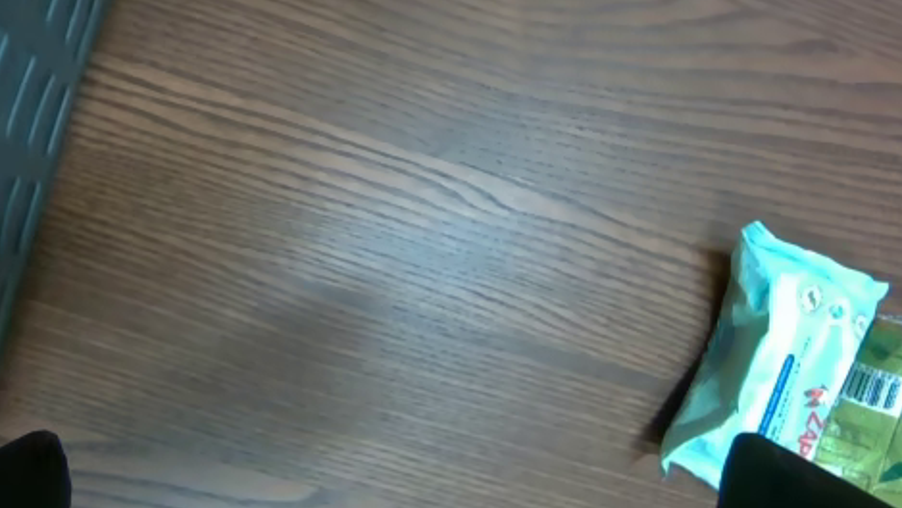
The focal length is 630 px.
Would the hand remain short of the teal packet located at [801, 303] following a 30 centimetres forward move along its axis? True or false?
False
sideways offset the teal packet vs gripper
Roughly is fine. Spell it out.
Right by nineteen centimetres
